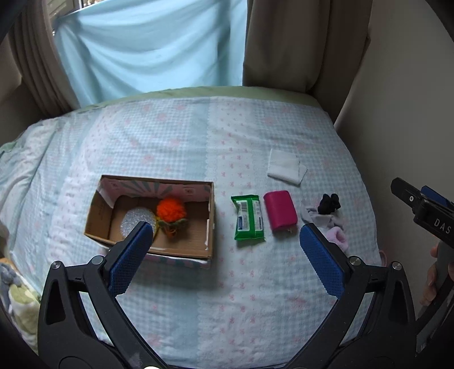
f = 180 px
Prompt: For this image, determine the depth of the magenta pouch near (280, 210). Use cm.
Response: 41.1 centimeters

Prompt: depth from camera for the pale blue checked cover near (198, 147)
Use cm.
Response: 56.6 centimeters

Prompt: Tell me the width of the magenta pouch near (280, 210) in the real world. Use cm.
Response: 7.3 centimeters

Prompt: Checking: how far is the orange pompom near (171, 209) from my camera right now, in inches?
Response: 15.3 inches

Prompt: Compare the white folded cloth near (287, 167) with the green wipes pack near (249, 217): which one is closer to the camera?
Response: the green wipes pack

